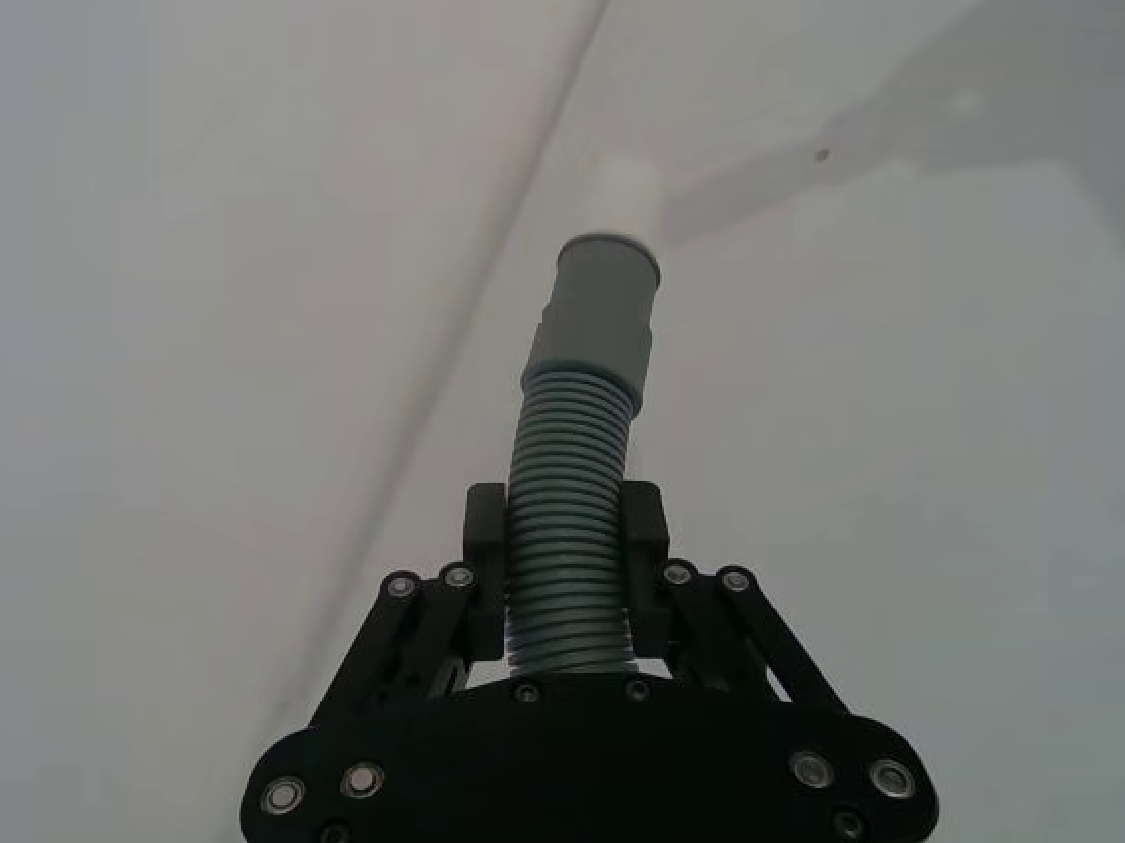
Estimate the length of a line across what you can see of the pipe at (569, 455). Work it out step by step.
Actual span ≈ 2.3 cm
Edge pixels: (512, 452), (624, 458)
Span in the image = √((624 − 512)² + (458 − 452)²) = 112 px
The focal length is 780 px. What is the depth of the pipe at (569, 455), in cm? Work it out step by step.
Depth = focal length × actual span / span in the image = 780 × 2.3 / 112 = 16.0 cm
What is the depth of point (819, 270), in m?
0.27
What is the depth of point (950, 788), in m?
0.18
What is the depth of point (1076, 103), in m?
0.25
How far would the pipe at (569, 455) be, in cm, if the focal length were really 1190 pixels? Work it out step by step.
Depth = focal length × actual span / span in the image = 1190 × 2.3 / 112 = 24.4 cm
